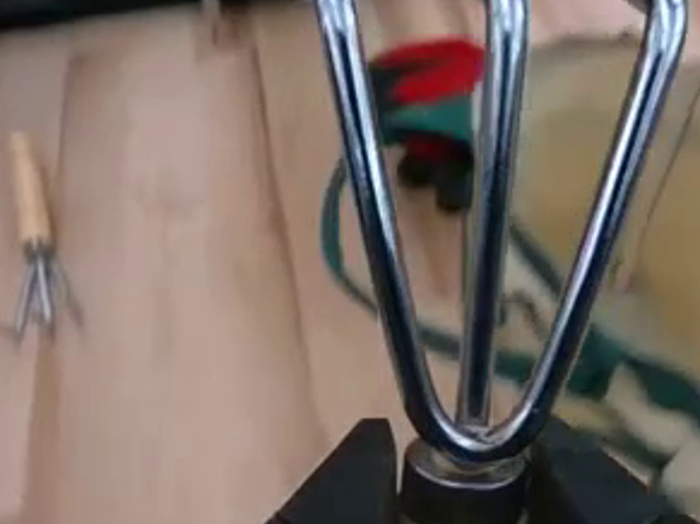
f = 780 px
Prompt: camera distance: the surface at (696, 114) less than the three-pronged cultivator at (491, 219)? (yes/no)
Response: No.

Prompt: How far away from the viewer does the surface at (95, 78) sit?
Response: The scene depth at the surface at (95, 78) is 566 mm.

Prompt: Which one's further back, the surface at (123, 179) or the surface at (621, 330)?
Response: Of the surface at (123, 179) and the surface at (621, 330), the camera is farther from the surface at (123, 179).

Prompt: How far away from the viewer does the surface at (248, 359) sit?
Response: The surface at (248, 359) has a depth from the camera of 390 mm.

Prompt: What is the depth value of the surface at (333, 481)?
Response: Judging by eye, the surface at (333, 481) is 79 mm from the camera.

